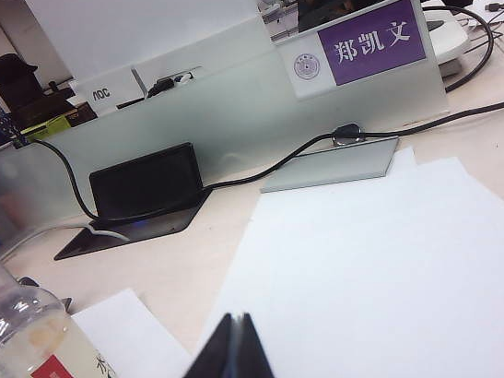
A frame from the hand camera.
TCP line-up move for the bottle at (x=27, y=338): Left: 5.5 inches, down: 5.5 inches.
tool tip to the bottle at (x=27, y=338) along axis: 3.5 inches.
